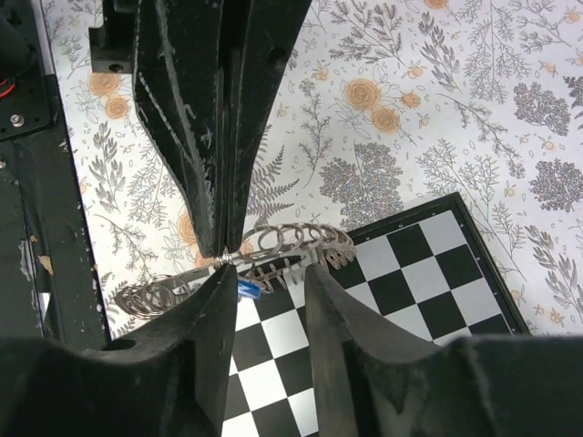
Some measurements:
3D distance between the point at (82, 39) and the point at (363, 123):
0.359 m
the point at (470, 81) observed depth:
0.459 m
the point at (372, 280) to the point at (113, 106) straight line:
0.350 m
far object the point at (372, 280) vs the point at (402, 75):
the point at (402, 75)
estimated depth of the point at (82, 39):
0.473 m
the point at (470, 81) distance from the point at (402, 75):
0.078 m
